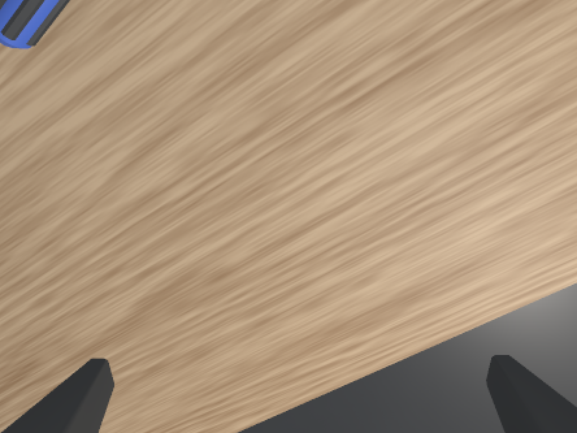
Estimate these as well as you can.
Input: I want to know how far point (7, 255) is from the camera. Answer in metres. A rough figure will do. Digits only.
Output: 0.20
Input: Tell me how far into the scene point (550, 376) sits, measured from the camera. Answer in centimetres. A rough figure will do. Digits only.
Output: 23
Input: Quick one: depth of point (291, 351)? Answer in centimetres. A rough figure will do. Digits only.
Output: 23
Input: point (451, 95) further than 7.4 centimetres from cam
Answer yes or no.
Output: Yes.
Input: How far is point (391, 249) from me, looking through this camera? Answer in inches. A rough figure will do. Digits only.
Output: 8
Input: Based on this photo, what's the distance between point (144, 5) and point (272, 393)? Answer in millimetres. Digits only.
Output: 189
